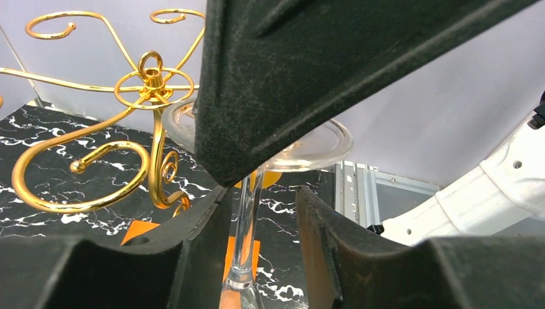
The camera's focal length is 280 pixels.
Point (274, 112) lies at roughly 0.061 m from the camera.
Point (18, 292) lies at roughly 0.030 m from the camera.
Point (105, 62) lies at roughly 0.566 m from the camera.
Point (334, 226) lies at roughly 0.089 m from the camera.
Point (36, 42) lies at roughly 0.569 m from the camera.
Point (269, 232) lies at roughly 0.494 m from the camera.
